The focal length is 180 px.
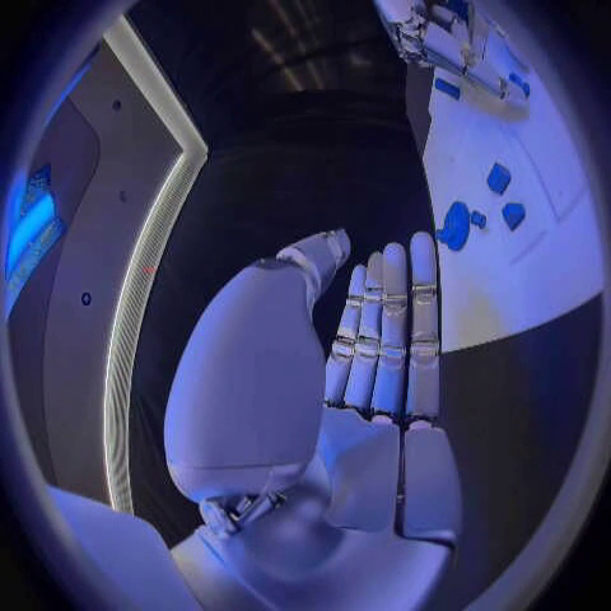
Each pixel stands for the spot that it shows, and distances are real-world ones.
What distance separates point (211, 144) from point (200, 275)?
60.50 inches

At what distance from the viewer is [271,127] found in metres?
1.180

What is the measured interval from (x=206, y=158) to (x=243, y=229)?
1.264m

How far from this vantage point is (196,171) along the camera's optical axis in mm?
1414

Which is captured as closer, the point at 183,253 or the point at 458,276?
the point at 458,276

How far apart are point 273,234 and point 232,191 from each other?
54.6cm

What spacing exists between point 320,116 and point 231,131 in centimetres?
98.2

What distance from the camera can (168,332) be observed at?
90.6cm

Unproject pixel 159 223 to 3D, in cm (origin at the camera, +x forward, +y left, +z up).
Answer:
(114.3, 130.2, 58.4)

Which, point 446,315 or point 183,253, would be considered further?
point 183,253

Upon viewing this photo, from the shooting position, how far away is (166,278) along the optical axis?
1.055 meters

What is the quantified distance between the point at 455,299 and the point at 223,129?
216.9 centimetres

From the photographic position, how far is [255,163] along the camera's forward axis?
1085 mm

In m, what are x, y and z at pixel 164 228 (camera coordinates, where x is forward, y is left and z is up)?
(1.176, 1.258, 0.548)

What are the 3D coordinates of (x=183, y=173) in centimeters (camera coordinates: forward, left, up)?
(131.4, 125.5, 108.1)

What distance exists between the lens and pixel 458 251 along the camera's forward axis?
201mm

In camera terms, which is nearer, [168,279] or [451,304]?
[451,304]

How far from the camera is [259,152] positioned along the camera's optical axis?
3.666ft

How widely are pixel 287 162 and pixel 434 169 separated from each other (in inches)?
37.91

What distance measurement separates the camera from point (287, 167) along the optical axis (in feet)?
3.177

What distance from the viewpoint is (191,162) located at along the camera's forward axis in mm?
1367
